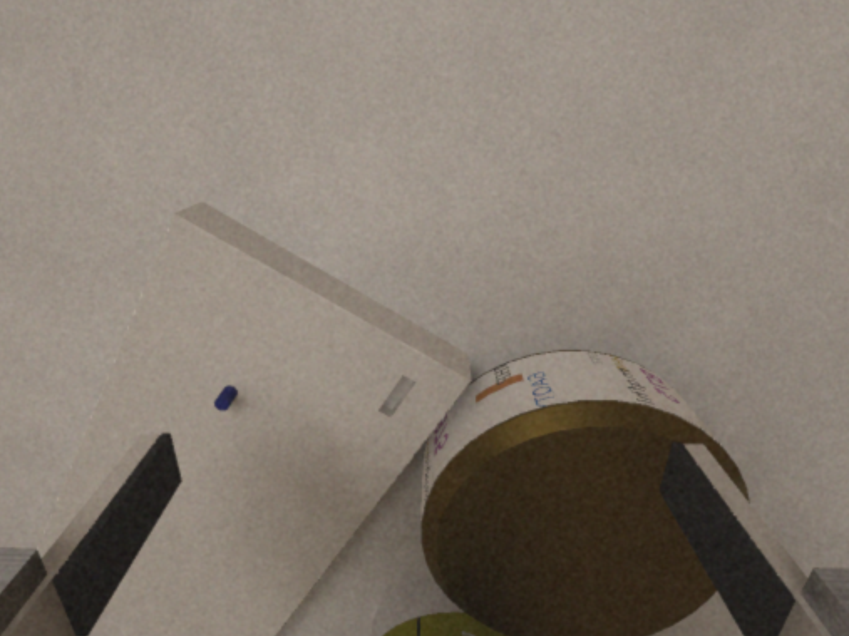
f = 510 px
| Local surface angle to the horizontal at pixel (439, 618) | 89 deg |
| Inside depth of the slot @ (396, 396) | 4 millimeters |
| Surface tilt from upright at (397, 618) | 1 deg |
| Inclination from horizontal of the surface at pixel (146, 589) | 0 deg |
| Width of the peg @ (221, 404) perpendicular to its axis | 4 millimeters |
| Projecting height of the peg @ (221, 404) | 6 millimeters |
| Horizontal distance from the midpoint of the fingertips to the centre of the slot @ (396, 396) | 13 millimeters |
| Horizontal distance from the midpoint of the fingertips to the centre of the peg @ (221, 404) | 54 millimeters |
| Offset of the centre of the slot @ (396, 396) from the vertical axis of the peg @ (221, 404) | 46 millimeters |
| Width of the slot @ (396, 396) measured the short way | 4 millimeters |
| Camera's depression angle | 67 deg |
